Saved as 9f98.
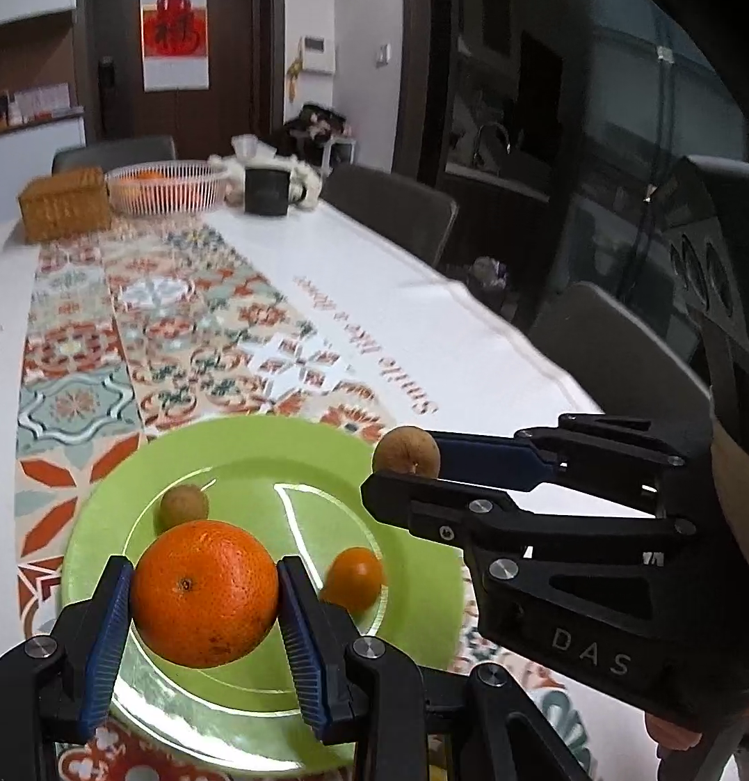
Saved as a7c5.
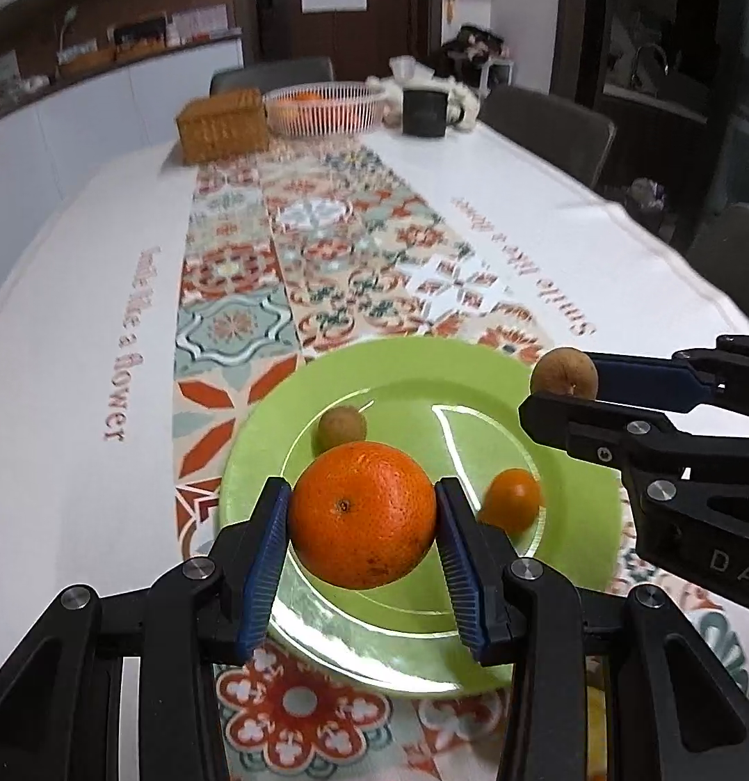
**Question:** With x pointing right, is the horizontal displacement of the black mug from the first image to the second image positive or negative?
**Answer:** positive

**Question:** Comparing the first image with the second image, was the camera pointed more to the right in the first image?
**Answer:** yes

